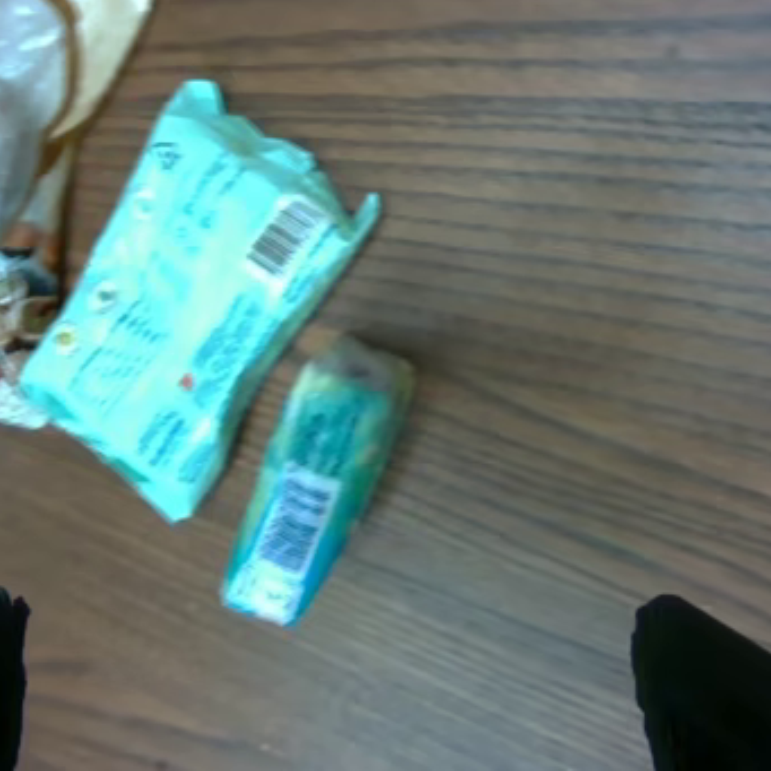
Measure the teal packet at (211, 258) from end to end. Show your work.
Physical span: about 12.1 cm
Opposite edges: (93, 449), (284, 141)
Span in pixels = sqrt((284 - 93)^2 + (449 - 141)^2) = 362 px
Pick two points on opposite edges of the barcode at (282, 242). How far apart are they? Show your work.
Physical span: about 2.6 cm
Opposite edges: (258, 274), (311, 204)
Span in pixels = sqrt((311 - 258)^2 + (274 - 204)^2) = 88 px
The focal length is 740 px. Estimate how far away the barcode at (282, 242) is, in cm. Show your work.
Depth = focal length * physical span / span in pixels = 740 * 2.6 / 88 = 21.9 cm
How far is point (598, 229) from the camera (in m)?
0.210
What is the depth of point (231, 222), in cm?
22.1
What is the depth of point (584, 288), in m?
0.213
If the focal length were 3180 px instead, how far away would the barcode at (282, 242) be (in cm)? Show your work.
Depth = focal length * physical span / span in pixels = 3180 * 2.6 / 88 = 94.0 cm
